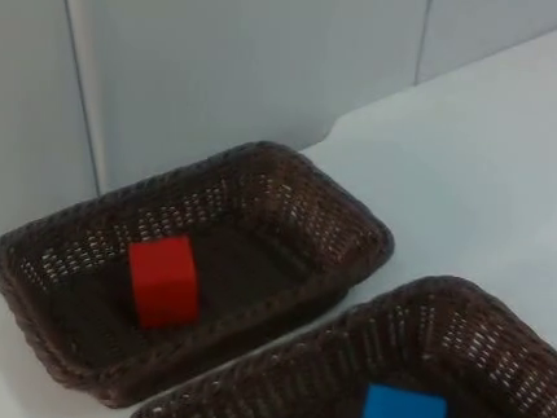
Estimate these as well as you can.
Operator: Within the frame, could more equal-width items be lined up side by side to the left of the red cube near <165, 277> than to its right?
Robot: No.
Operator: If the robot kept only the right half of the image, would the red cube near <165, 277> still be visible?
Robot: No.
